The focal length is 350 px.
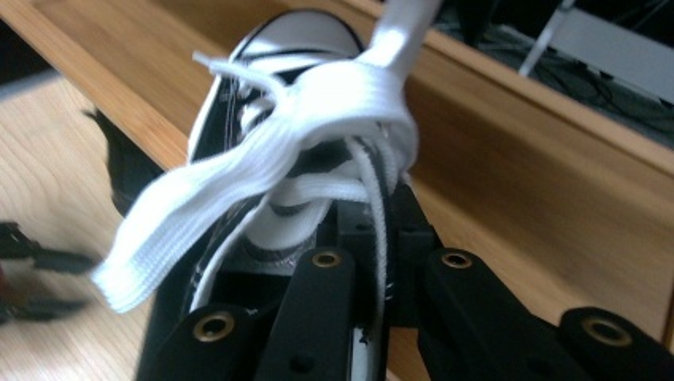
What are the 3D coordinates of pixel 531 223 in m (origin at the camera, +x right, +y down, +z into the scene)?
(0.104, 0.018, 0.183)

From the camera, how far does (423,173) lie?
7.69 inches

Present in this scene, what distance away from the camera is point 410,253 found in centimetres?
8.3

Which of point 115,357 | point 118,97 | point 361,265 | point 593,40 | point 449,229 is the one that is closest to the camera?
point 361,265

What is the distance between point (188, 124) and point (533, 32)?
1.815m

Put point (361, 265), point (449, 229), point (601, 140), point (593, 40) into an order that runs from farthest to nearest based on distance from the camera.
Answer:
point (593, 40), point (601, 140), point (449, 229), point (361, 265)

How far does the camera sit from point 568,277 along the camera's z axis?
0.546 ft

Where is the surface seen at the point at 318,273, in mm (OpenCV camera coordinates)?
(-4, 17, 70)

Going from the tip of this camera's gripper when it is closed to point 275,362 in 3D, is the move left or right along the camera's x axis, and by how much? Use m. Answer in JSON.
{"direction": "left", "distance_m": 0.017}

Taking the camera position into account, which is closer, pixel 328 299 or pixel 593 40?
pixel 328 299

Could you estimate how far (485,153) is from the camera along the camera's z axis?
209 millimetres

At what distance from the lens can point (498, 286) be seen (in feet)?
0.212

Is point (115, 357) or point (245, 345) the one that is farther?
point (115, 357)

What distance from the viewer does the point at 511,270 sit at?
165 millimetres

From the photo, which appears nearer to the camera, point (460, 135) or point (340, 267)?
point (340, 267)

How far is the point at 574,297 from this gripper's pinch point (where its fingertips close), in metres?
0.122

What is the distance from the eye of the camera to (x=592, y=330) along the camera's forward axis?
5.6 centimetres

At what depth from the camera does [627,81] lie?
1.350 m

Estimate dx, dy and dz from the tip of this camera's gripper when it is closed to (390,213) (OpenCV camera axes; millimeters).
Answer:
(5, -1, -24)

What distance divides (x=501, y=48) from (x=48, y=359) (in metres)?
1.888

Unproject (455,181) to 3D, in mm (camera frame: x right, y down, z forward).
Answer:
(67, -5, 194)

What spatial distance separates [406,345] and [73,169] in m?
0.428

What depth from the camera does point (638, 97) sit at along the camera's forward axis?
1681 mm

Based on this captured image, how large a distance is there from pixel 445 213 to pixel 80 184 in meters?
0.397

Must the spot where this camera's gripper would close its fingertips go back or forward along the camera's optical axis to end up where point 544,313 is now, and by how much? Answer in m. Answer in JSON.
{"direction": "forward", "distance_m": 0.042}

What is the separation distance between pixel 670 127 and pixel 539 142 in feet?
6.434

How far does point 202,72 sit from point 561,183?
234 mm
